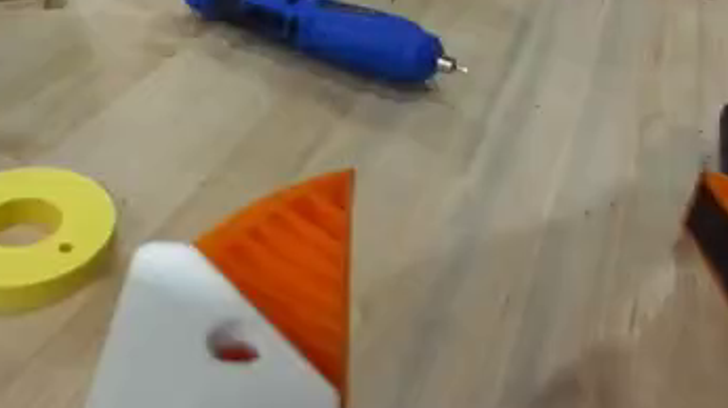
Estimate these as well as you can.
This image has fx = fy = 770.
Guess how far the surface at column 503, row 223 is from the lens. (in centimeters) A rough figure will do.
45 cm
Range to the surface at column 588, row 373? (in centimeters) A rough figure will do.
37 cm
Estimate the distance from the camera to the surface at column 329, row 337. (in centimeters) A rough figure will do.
14 cm
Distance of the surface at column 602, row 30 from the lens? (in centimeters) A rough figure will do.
68 cm
